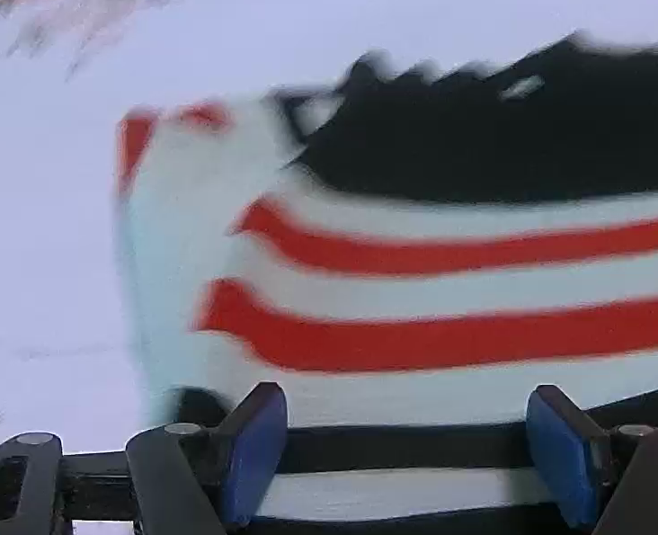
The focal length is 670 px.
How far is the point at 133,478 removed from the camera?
91 mm

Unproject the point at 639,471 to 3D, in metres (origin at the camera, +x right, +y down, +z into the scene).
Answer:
(0.044, 0.030, 0.086)

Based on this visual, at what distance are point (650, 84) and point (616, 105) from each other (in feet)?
0.11

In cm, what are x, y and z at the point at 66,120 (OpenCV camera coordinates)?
(-13.2, -7.1, 31.4)

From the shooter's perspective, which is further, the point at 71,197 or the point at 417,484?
the point at 71,197

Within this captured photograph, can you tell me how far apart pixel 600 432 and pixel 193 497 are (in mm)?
68

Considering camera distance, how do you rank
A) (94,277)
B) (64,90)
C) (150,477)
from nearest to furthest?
1. (150,477)
2. (94,277)
3. (64,90)

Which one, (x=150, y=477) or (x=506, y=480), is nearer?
(x=150, y=477)

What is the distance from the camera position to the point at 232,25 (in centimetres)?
37.9

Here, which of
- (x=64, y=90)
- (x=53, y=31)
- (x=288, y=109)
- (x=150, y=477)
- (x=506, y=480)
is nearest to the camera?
(x=150, y=477)

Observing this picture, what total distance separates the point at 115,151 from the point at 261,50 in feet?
0.35

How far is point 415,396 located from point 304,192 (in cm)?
9.6

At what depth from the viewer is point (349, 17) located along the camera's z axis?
0.38m

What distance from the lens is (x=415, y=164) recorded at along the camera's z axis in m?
0.25

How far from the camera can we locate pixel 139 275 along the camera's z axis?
22.4cm

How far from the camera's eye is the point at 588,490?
10.1cm

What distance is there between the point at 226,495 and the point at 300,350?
0.298 ft

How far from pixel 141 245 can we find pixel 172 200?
0.077ft

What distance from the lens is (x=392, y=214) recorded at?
0.23m

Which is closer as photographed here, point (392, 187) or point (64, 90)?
point (392, 187)

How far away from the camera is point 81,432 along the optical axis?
0.607ft

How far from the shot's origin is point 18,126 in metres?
0.31

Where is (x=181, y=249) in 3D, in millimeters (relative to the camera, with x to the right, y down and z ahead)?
(-51, -6, 228)
